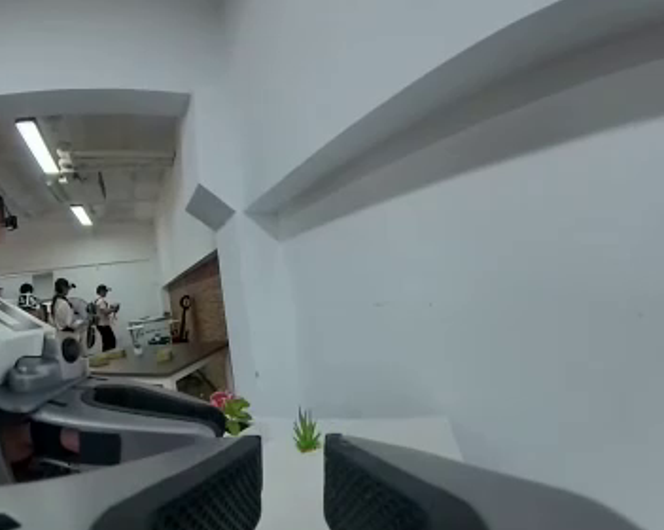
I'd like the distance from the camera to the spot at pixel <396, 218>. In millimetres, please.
760 millimetres.
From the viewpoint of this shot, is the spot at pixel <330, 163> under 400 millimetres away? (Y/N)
N.
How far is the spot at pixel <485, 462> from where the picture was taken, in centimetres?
54.6 centimetres.
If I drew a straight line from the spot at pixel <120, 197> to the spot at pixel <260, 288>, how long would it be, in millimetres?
4866 millimetres.
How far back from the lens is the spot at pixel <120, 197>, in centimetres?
435.2 centimetres.
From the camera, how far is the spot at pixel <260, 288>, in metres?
1.235 metres.
